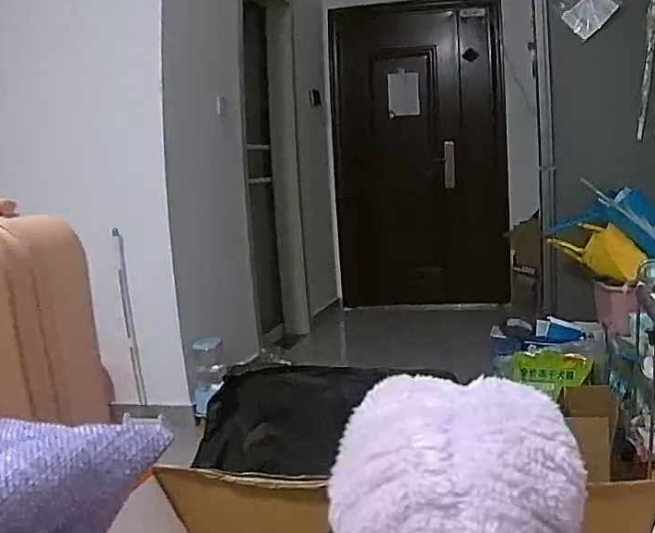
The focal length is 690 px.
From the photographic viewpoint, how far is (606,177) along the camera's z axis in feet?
8.644

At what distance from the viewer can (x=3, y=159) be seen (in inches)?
111.98

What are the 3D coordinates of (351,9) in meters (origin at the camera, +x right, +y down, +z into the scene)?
(0.108, -1.786, 4.546)

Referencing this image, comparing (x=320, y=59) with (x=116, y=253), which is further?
(x=320, y=59)

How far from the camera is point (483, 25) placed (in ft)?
14.172

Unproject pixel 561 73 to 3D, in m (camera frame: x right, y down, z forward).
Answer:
(0.922, -0.815, 2.626)

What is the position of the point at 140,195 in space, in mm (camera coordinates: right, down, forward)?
(-758, -298, 2695)

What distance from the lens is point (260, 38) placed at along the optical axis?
12.649 ft

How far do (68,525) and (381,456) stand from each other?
108 millimetres

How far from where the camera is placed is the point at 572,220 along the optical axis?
2.572 m

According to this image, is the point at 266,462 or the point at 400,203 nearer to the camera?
the point at 266,462

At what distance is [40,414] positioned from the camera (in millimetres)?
409

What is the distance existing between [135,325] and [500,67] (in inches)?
114.58

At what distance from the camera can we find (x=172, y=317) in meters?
2.746

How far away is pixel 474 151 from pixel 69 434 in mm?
4491

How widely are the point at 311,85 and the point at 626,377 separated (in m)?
2.963

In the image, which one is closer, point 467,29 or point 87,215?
point 87,215

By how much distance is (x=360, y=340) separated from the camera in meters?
4.001

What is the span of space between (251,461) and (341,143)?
3.707 metres

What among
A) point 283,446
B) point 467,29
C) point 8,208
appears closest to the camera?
point 8,208

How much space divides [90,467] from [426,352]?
3.530m

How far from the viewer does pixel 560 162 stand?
267.5cm

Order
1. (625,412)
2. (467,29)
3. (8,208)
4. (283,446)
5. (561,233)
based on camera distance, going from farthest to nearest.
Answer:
(467,29) → (561,233) → (625,412) → (283,446) → (8,208)
